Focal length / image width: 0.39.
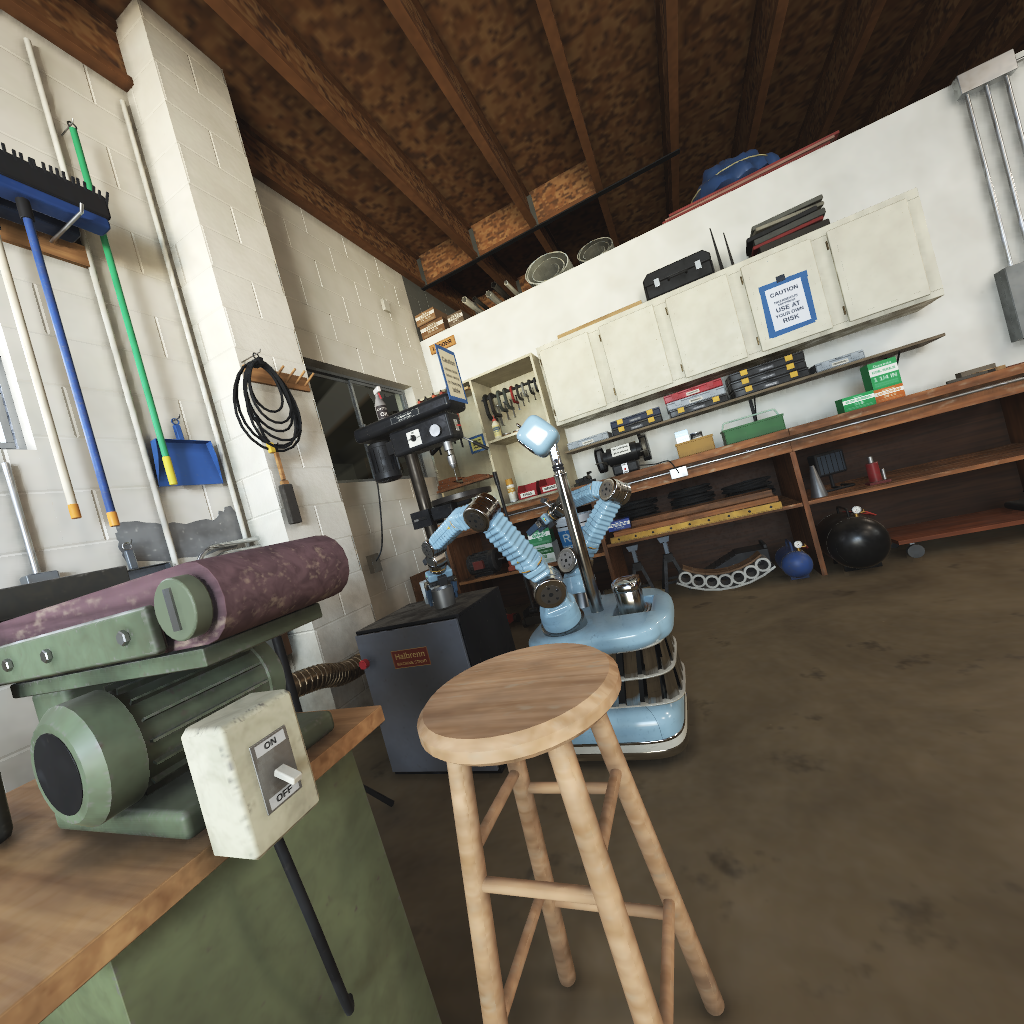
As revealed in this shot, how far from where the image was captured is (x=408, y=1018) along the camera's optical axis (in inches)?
22.98

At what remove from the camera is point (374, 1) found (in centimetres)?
227.2

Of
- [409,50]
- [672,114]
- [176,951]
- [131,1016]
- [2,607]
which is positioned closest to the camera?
[131,1016]

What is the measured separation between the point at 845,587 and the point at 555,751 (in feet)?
8.410

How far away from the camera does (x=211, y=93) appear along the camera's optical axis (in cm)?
227.5

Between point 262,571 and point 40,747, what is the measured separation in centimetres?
30.7

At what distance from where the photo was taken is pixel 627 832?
3.743ft

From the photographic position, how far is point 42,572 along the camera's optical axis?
4.592ft

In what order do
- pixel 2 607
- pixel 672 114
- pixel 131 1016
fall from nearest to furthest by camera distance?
pixel 131 1016 → pixel 2 607 → pixel 672 114

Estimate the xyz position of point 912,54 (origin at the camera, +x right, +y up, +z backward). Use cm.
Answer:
(323.2, 369.2, -345.3)

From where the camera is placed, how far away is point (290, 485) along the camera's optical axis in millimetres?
2068

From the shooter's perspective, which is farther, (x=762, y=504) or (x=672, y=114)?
(x=672, y=114)

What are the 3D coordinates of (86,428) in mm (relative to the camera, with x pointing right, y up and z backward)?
(-1471, 289, -1480)

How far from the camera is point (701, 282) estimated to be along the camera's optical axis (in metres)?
2.969

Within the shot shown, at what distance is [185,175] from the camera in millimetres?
2018

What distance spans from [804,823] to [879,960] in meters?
0.301

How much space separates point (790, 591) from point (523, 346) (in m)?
2.791

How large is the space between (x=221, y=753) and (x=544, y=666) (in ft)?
1.424

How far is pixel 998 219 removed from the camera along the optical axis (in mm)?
2603

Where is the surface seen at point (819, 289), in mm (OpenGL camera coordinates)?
(1952, 1413, -2717)

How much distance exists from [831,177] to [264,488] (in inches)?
160.31

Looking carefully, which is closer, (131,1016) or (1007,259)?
(131,1016)
